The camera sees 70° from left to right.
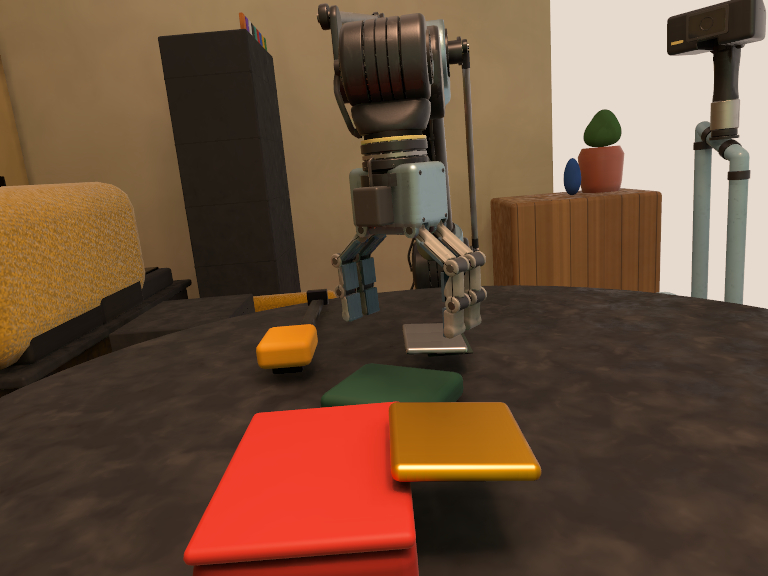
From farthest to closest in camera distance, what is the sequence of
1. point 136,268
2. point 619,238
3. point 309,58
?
point 309,58
point 619,238
point 136,268

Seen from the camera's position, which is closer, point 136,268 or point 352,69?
point 352,69

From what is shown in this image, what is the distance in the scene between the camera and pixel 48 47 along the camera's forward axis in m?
2.945

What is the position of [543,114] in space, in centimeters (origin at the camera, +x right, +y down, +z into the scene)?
(89.0, -96.8, 304.2)

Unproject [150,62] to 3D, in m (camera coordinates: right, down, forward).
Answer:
(-1.270, -1.226, 2.966)

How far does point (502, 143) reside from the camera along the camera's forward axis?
3.073 m

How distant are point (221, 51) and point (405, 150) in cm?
200.3

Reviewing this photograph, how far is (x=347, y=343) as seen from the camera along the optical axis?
0.849 metres

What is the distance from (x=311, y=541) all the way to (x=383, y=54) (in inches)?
15.06

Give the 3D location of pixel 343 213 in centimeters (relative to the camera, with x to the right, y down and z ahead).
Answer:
(-23.4, -43.0, 315.0)

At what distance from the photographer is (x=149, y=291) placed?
86.29 inches

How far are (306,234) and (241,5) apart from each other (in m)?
1.263

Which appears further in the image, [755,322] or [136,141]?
[136,141]

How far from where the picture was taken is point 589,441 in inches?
19.80

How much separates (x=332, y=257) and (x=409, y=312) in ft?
1.436

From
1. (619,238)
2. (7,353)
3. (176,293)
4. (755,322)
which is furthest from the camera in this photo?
(619,238)

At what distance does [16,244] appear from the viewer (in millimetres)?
1396

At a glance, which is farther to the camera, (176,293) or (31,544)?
(176,293)

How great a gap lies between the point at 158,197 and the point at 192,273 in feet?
1.546

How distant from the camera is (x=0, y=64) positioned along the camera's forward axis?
2.946m

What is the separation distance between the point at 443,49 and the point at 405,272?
2.313m

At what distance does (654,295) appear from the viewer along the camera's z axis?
969 mm

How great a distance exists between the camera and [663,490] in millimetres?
423
